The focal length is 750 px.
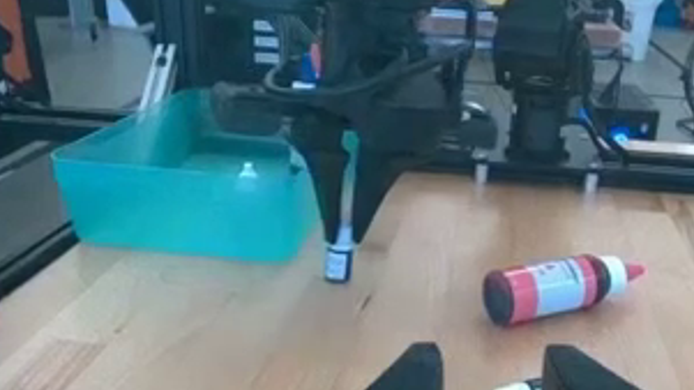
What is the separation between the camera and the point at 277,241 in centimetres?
54.0

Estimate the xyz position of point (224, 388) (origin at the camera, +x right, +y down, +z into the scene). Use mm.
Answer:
(-65, 104, 403)

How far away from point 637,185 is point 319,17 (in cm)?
42.7

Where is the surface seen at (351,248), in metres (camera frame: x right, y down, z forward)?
(0.004, 0.036, 0.508)

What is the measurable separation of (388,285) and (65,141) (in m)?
0.469

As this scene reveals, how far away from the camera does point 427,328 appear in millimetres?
463

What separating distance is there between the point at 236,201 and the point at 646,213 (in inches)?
14.57

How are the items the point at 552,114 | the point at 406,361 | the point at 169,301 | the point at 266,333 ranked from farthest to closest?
the point at 552,114
the point at 169,301
the point at 266,333
the point at 406,361

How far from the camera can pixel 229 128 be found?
46.0 cm

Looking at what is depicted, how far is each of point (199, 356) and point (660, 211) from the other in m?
0.446

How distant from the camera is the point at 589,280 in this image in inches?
18.60

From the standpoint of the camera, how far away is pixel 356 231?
0.504 m

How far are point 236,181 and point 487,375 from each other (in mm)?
220

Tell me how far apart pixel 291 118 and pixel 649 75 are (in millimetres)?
3863

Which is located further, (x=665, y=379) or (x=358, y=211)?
(x=358, y=211)

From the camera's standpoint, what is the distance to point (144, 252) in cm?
56.7

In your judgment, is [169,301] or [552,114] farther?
[552,114]

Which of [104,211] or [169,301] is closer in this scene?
[169,301]

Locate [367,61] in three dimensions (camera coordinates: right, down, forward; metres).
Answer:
(0.013, -0.075, 0.438)

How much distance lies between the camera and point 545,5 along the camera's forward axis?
665mm

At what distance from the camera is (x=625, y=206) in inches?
26.71

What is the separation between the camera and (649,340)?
450 mm

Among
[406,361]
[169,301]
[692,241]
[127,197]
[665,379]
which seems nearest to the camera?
[406,361]
